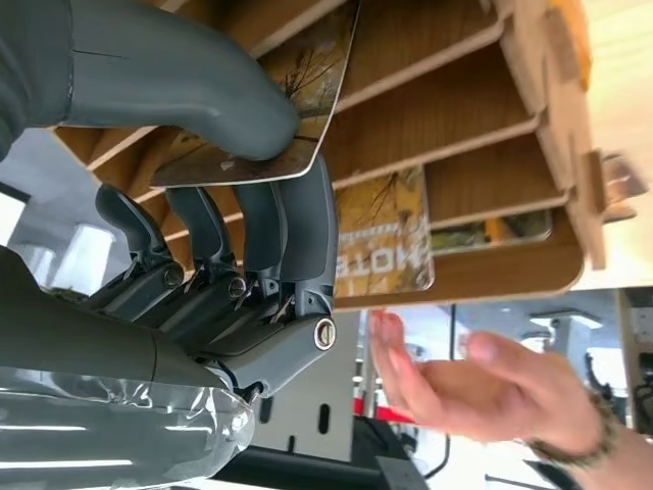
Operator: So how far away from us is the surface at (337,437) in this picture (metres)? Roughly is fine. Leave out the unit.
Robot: 0.71
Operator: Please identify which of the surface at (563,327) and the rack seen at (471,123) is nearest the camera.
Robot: rack seen at (471,123)
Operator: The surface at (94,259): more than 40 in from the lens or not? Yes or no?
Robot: yes
